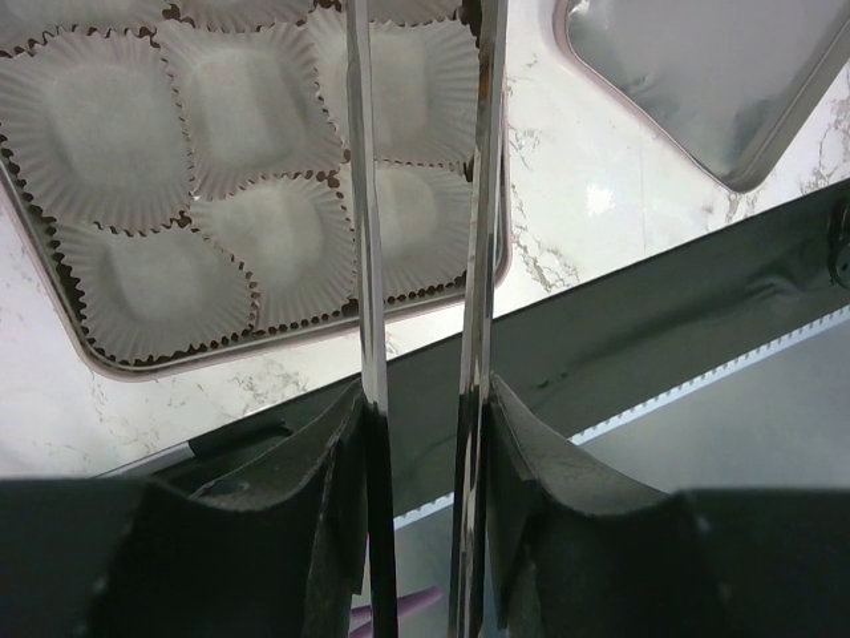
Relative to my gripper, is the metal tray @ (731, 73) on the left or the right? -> Right
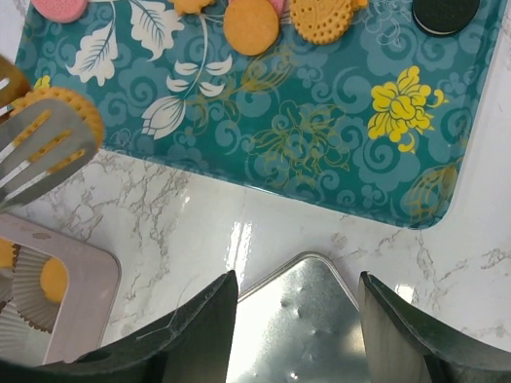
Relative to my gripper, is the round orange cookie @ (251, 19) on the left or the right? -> Left
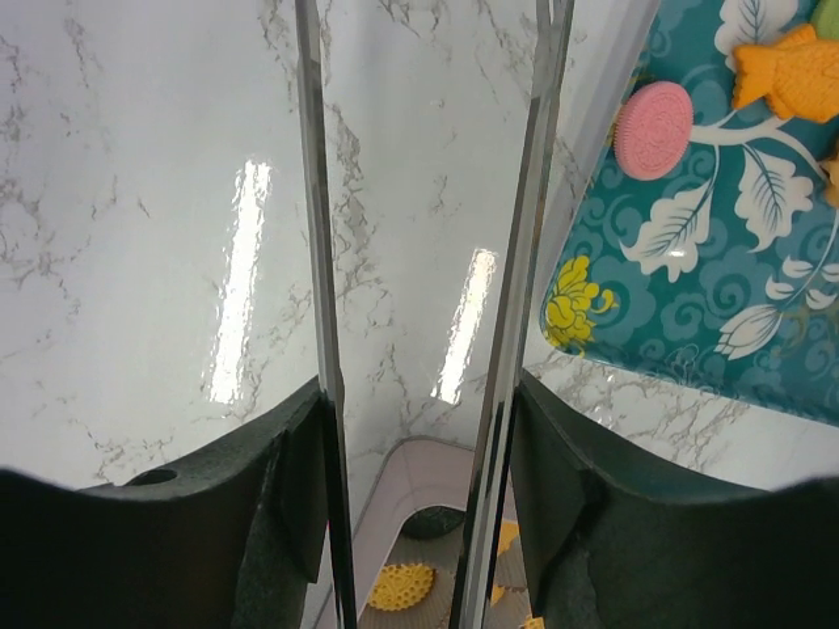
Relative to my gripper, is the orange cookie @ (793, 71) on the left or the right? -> Right
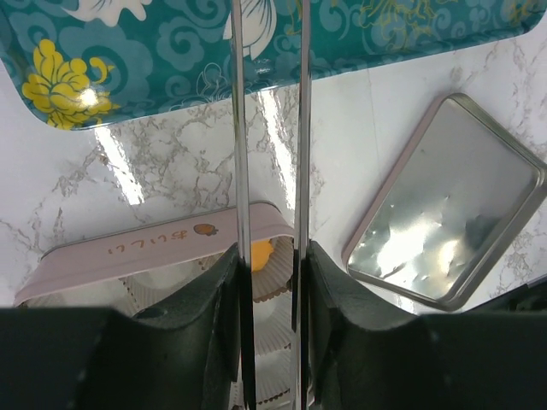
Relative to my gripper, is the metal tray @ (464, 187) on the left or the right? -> Right
